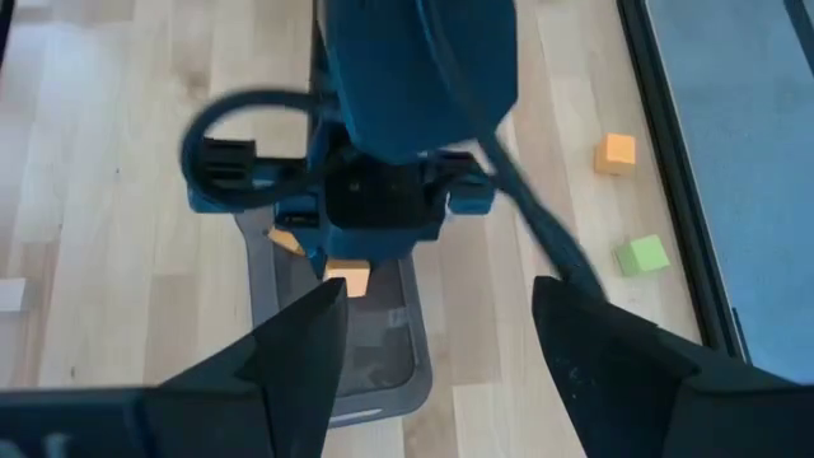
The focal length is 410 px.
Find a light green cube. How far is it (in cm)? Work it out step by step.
Location: (640, 255)
Endpoints: (636, 239), (647, 272)
Size in pixels = √((647 − 636)² + (272 − 239)²) = 35 px
True size ≈ 3.1 cm
Depth = focal length × true size / size in pixels = 410 × 3.1 / 35 = 36.3 cm
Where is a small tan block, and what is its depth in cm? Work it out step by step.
Location: (614, 158)
Endpoints: (614, 134), (614, 173)
Size in pixels = 173 − 134 = 39 px
True size ≈ 4.0 cm
Depth = focal length × true size / size in pixels = 410 × 4.0 / 39 = 42.1 cm
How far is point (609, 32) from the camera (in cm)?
47.7
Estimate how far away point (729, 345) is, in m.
0.374
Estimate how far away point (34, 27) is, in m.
0.479
